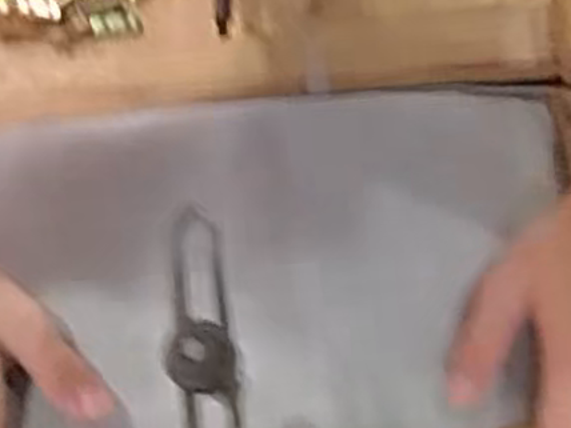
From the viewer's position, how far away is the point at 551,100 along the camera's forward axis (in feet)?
1.717

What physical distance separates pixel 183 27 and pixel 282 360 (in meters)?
0.243

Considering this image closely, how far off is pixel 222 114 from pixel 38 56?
14.7 cm

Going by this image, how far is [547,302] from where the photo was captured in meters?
0.450

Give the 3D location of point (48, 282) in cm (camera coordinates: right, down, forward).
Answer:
(-12.4, 3.6, 50.3)

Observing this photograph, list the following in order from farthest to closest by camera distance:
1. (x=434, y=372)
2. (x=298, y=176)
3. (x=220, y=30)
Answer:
(x=220, y=30) → (x=298, y=176) → (x=434, y=372)

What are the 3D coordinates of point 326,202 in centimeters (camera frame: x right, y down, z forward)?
(2.3, -0.7, 50.8)

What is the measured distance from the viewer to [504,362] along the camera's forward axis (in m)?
0.454

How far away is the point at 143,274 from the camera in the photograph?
0.503 metres

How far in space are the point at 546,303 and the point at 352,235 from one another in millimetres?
112

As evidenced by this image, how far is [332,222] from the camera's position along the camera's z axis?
0.504m

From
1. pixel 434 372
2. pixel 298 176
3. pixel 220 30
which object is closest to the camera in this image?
pixel 434 372

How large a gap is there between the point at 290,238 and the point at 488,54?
0.543 feet

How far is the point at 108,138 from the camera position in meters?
0.546

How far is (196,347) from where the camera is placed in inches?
13.42

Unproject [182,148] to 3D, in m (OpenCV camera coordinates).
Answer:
(-0.058, -0.037, 0.529)

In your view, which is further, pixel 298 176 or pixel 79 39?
pixel 79 39

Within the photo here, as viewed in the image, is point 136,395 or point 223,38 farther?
point 223,38

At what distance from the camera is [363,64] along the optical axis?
0.548m

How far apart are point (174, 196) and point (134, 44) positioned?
5.54 inches

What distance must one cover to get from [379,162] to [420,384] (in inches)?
5.01

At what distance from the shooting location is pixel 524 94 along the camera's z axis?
1.724ft

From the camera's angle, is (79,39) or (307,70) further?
(79,39)
